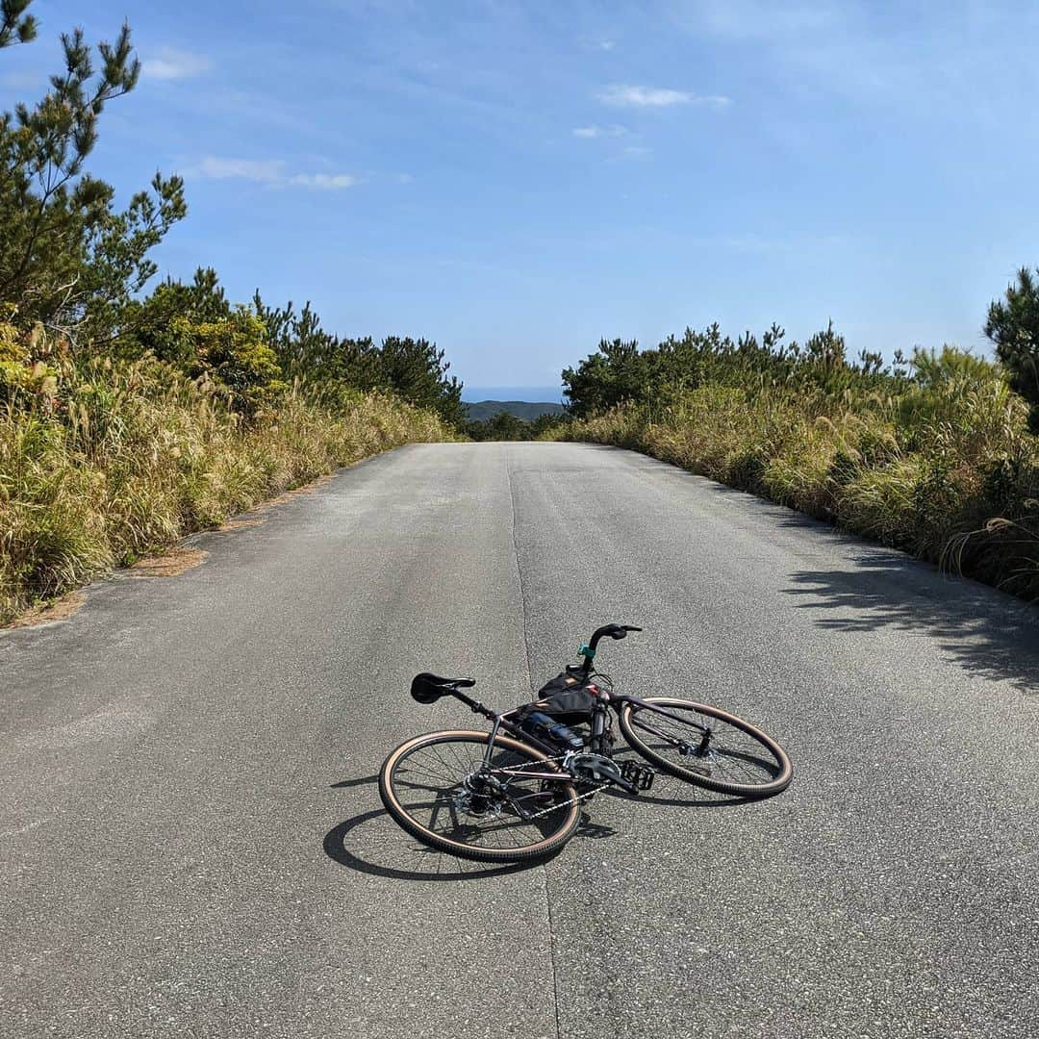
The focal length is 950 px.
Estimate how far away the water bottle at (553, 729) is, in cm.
402.0
